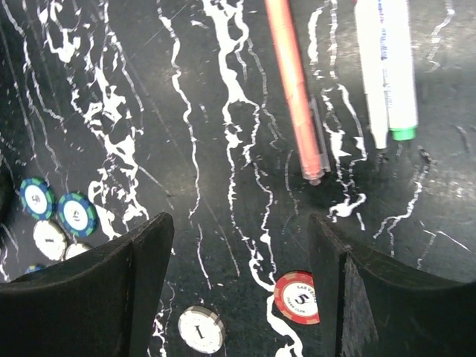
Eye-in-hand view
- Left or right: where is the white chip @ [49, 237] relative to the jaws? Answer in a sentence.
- With respect to the fingers, the white chip @ [49, 237] is located on the left.
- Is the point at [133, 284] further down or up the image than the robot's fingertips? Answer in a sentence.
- In the image, the point at [133, 284] appears further down.
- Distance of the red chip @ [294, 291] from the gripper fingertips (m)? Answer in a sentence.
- The separation between the fingertips and the red chip @ [294, 291] measures 0.097 m.
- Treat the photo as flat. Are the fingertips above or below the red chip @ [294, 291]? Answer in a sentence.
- The fingertips appear above the red chip @ [294, 291] in the photo.
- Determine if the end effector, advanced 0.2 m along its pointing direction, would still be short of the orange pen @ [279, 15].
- nope
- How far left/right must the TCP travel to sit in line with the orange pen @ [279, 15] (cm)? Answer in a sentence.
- The left/right gap between the gripper fingers and the orange pen @ [279, 15] measures 2.2 cm right.
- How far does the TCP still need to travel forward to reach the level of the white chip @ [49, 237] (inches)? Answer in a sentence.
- Along the tool axis, the white chip @ [49, 237] sits beyond the tool tip by 2.8 in.
